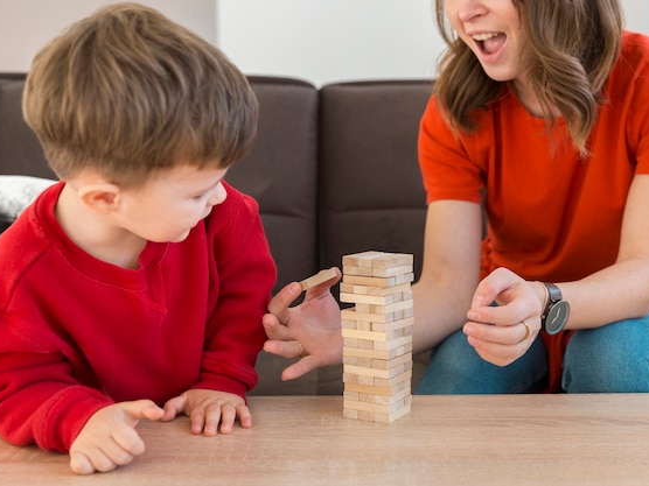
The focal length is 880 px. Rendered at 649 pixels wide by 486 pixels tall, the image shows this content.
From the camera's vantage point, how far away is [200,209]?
0.95 m

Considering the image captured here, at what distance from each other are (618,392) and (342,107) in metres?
1.11

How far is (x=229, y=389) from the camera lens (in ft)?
3.66

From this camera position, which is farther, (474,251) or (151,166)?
(474,251)

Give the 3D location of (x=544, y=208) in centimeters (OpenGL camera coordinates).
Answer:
(36, 6, -143)

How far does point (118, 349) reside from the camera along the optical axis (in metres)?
1.06

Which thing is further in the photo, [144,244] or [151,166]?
[144,244]

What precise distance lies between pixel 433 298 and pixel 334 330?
27 cm

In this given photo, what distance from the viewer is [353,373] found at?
103 cm

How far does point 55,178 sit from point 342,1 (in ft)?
3.59

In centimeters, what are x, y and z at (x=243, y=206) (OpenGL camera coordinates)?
(-11, 5, -117)

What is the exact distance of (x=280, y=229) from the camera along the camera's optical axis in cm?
206

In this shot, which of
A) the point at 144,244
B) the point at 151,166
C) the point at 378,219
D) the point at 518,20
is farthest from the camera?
the point at 378,219

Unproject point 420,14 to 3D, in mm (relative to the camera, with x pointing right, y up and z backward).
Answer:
(298, 708, -2725)

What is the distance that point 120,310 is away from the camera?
103cm

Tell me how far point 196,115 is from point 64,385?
0.35 m

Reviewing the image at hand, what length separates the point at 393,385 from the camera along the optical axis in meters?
1.02

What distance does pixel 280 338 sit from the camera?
3.83 ft

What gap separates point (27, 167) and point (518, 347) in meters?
1.43

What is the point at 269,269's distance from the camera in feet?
3.92

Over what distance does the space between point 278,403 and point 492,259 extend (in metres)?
0.60

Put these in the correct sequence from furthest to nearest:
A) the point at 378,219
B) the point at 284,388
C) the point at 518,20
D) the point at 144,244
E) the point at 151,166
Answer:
the point at 378,219
the point at 284,388
the point at 518,20
the point at 144,244
the point at 151,166

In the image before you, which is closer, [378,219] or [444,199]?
[444,199]
